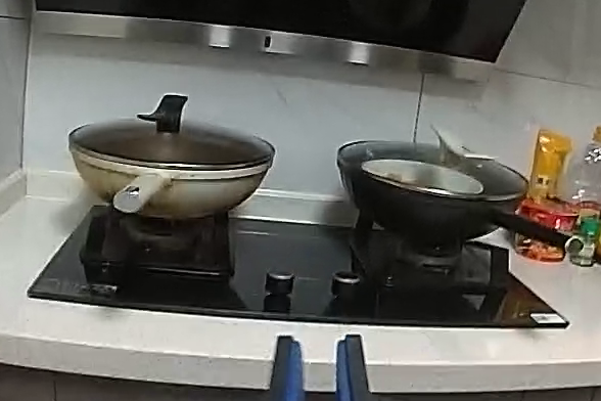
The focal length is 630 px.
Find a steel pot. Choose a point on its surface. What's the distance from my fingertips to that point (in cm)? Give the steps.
Where the fingertips would meet: pixel (317, 351), depth ≈ 13.1 cm
Steel pot: pixel (163, 167), depth ≈ 82.1 cm
Ahead = object depth - fingertip depth = 82.1 - 13.1 = 69.0 cm
Right of the fingertips ≈ -20.7 cm
Down from the fingertips ≈ -6.2 cm
Distance = √(ahead² + right² + down²) = √(69.0² + (-20.7)² + (-6.2)²) = 72.3 cm
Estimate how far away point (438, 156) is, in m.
1.02
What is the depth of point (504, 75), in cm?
127.8
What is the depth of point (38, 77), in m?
1.14
